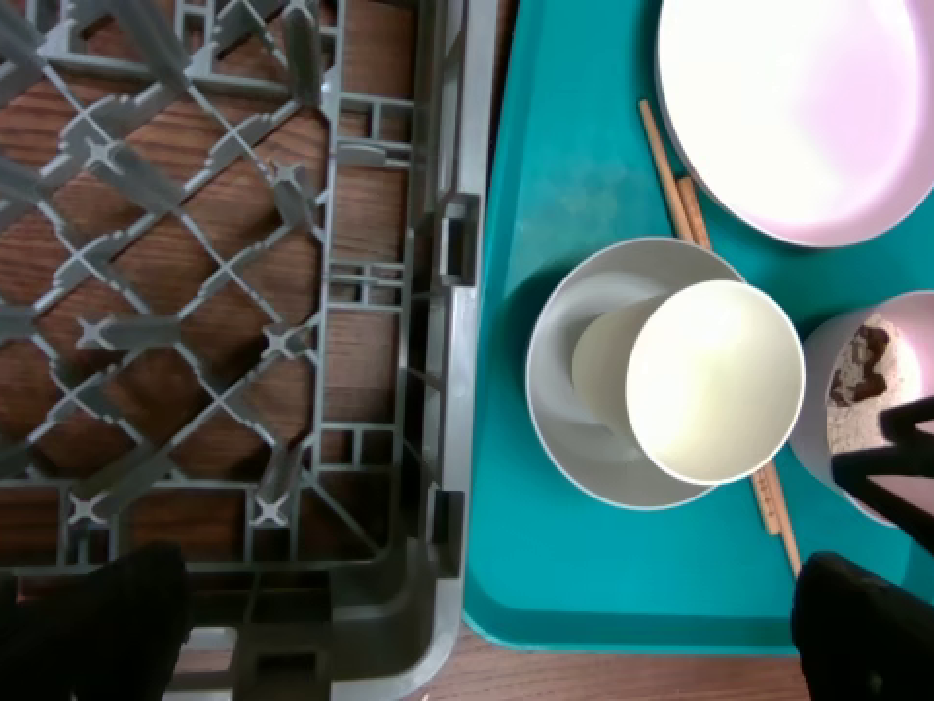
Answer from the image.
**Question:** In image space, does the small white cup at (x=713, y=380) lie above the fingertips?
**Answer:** yes

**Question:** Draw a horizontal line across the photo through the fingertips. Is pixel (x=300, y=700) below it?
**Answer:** yes

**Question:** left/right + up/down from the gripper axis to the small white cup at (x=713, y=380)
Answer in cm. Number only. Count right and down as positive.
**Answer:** [8.4, 4.3]

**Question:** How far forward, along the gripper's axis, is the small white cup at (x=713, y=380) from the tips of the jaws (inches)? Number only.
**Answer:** 5.5

